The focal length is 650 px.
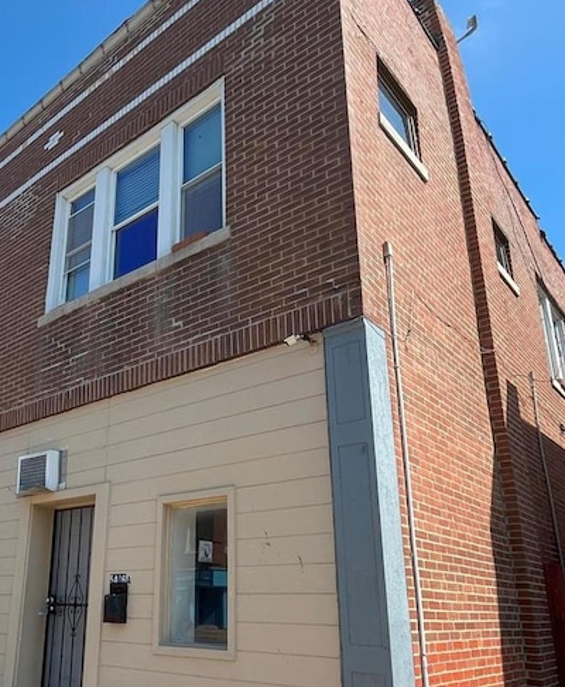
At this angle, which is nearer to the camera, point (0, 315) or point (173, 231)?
point (173, 231)

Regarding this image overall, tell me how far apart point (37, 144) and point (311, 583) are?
26.1 ft

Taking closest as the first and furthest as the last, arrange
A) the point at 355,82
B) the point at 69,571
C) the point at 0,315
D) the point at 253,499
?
1. the point at 253,499
2. the point at 355,82
3. the point at 69,571
4. the point at 0,315

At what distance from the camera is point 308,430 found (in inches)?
195

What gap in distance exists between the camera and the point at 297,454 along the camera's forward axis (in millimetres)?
4968

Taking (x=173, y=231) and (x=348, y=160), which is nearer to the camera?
(x=348, y=160)

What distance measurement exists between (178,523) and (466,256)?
15.6ft

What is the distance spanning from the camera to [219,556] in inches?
214

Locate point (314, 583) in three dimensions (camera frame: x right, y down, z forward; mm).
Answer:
(227, 1711, 4585)

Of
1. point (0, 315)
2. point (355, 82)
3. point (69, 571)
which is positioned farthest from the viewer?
point (0, 315)

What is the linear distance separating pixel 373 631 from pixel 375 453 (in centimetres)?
117

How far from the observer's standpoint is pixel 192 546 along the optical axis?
5.74 meters

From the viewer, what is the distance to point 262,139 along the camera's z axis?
6.38 meters

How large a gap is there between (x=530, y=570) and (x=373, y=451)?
333 cm

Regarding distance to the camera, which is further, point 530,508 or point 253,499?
point 530,508

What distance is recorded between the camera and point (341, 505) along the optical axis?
15.0ft

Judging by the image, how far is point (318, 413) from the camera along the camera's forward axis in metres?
4.95

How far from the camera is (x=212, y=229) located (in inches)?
265

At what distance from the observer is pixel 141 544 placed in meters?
5.88

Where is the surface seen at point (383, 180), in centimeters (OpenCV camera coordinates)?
(95, -152, 613)

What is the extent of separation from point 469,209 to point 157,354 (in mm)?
4560

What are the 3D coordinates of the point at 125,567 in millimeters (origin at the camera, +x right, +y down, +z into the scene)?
(-1458, 2075, 5970)

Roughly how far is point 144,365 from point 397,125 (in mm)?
3940
